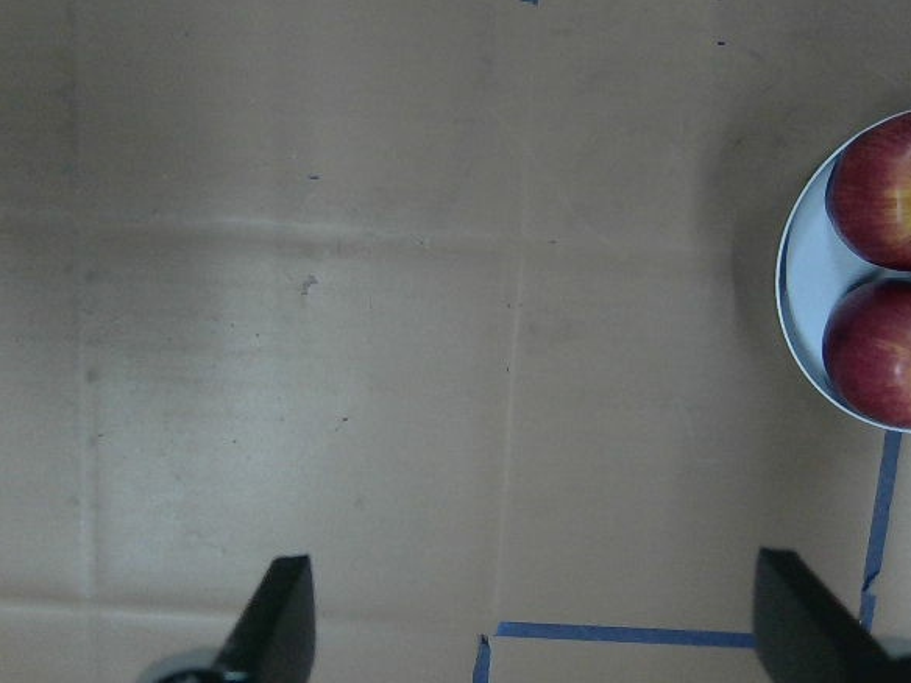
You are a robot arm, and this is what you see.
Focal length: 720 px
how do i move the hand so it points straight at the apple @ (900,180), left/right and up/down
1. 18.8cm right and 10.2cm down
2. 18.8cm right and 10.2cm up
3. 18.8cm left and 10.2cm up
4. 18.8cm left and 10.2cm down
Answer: 2
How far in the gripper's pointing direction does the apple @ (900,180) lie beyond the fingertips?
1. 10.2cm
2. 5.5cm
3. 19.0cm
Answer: 3
